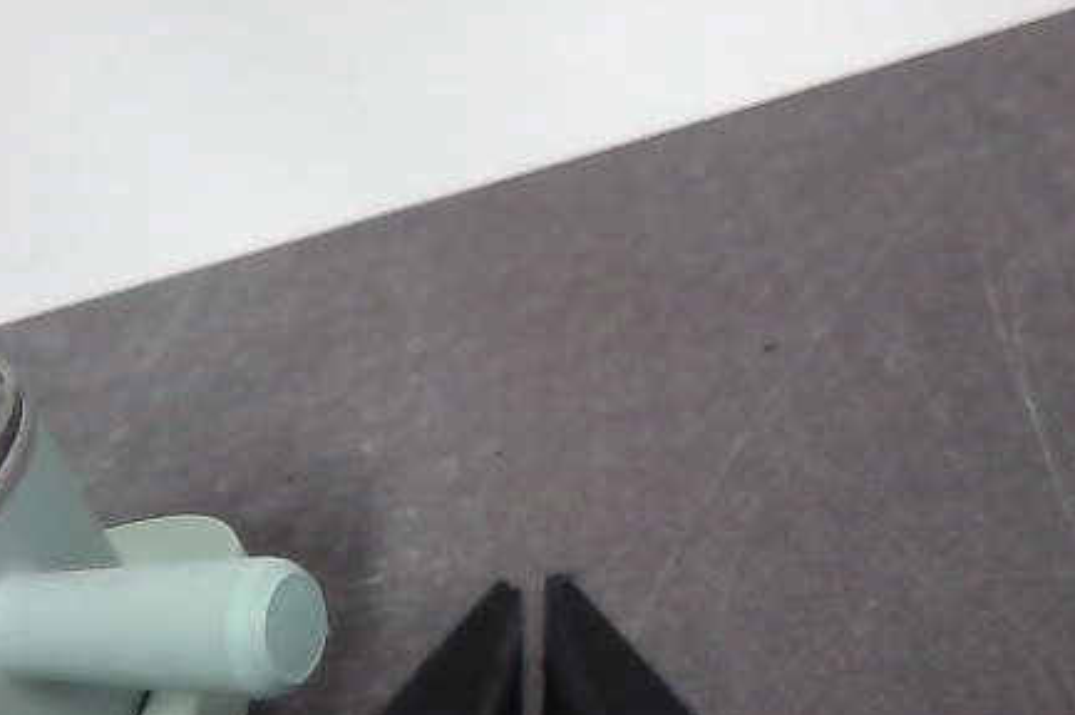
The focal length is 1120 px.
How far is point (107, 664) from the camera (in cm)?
26.5
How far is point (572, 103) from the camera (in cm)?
73.7
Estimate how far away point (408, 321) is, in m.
0.62
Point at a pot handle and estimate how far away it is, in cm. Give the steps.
Location: (155, 629)
Edges: (150, 564), (150, 688)
Size in the image = 688 - 564 = 124 px
Physical size ≈ 2.9 cm
Depth = focal length * physical size / size in the image = 1120 * 2.9 / 124 = 26.2 cm
